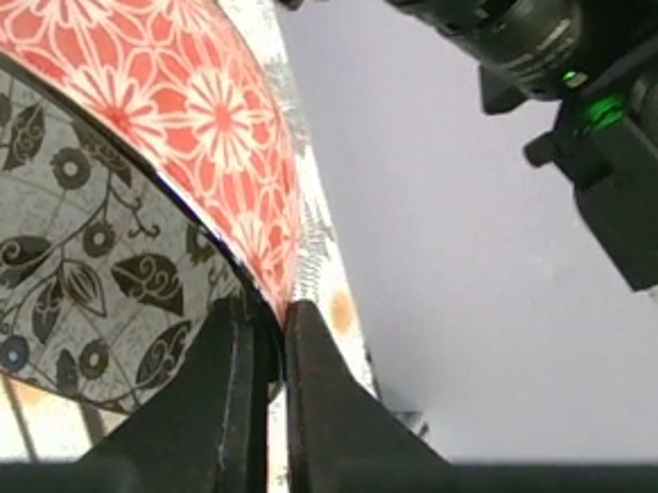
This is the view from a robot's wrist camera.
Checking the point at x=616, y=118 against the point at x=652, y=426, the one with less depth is the point at x=616, y=118.
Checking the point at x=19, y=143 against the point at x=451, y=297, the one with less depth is the point at x=19, y=143.
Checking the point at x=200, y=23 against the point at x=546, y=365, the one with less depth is the point at x=200, y=23.
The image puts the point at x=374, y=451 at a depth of 8.6 cm.
